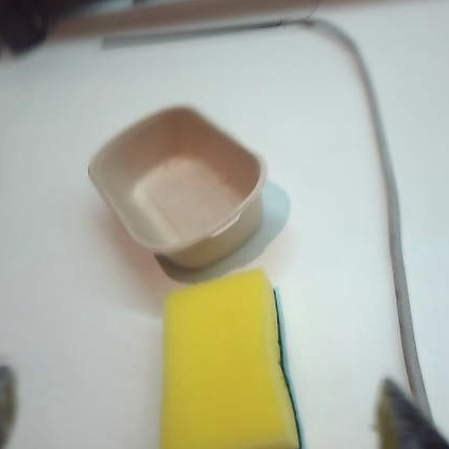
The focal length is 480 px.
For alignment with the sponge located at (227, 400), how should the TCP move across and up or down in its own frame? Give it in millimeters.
right: 1, down: 142
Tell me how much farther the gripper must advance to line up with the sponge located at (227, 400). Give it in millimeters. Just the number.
96
